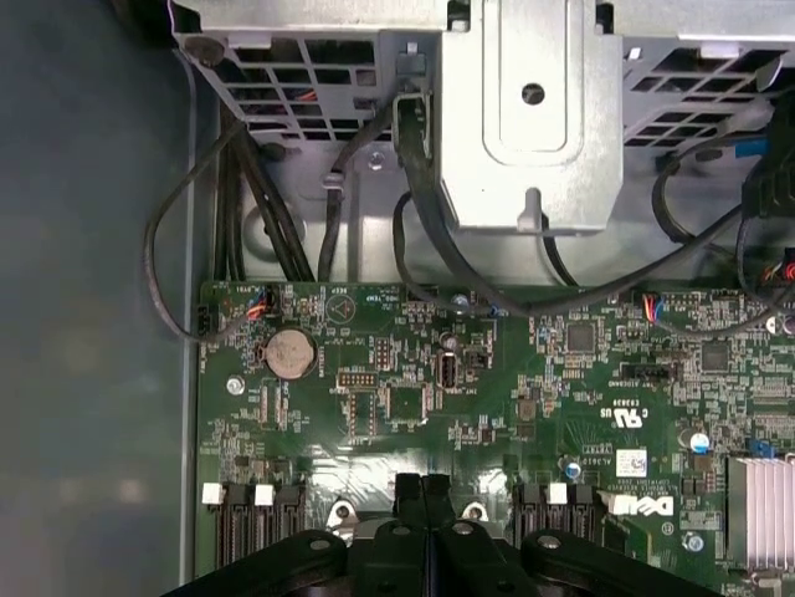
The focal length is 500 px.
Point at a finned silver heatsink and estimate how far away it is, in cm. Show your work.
Pixel: (760, 481)
Edge pixels: (761, 459), (761, 567)
Size in the image = 567 - 459 = 108 px
Actual size ≈ 4.5 cm
Depth = focal length * actual size / size in the image = 500 * 4.5 / 108 = 20.8 cm
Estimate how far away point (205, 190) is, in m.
0.214
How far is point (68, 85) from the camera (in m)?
0.127
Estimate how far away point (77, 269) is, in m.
0.131
